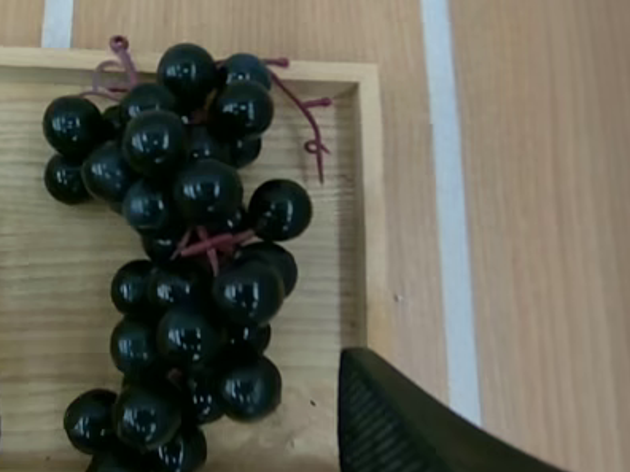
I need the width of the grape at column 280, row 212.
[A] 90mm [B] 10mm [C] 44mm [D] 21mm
D

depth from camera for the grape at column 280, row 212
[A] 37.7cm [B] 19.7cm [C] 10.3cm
B

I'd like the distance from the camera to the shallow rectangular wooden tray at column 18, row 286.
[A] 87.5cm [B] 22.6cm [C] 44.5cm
B

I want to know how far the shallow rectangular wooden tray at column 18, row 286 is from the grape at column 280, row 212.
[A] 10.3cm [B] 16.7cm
A

